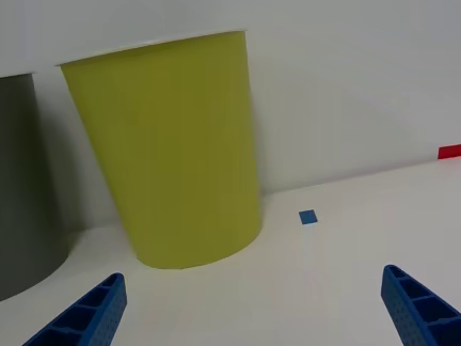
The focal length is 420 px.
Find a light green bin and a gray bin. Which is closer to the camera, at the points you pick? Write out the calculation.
Light green bin: pixel (172, 148), depth ≈ 40.7 cm
Gray bin: pixel (20, 190), depth ≈ 44.8 cm
Depths: 40.7 < 44.8
Closer: light green bin
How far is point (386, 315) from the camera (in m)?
0.322
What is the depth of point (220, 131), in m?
0.421
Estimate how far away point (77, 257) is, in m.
0.523
